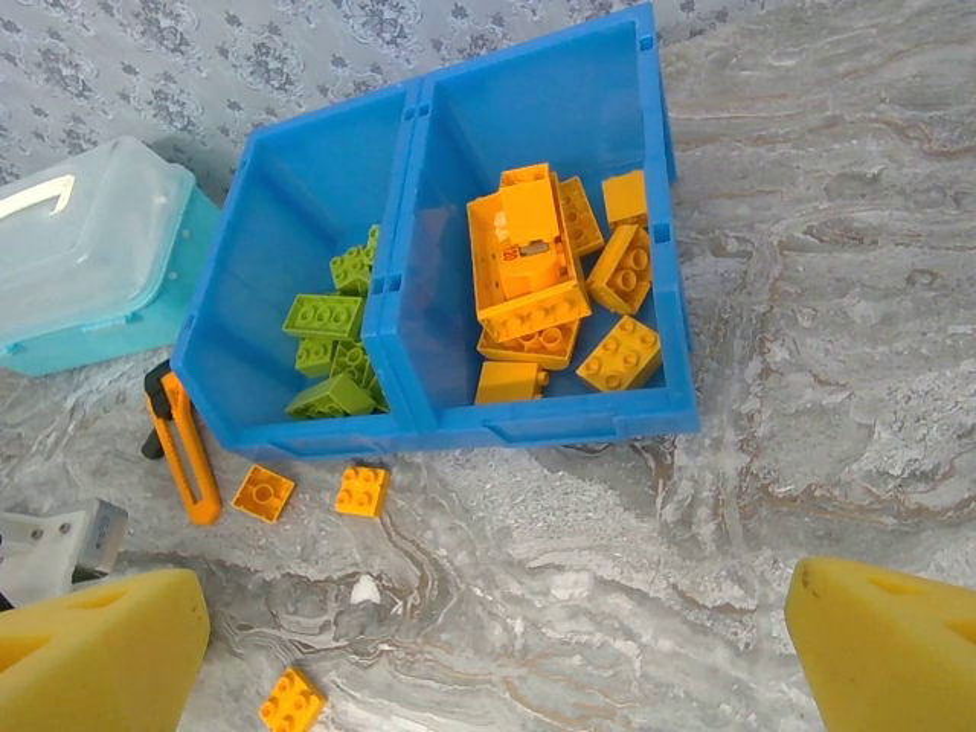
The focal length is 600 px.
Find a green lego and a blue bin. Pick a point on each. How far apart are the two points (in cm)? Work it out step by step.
Green lego: at (333, 316), depth: about 43.7 cm
Blue bin: at (571, 99), depth: about 39.7 cm
Offset across the image: about 22.1 cm
Depth offset = 43.7 - 39.7 = 4.0 cm
Total distance = sqrt(offset across the image^2 + depth offset^2) = sqrt(22.1^2 + 4.0^2) = 22.5 cm
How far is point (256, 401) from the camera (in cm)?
41.8
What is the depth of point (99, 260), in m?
0.459
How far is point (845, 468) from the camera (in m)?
0.304
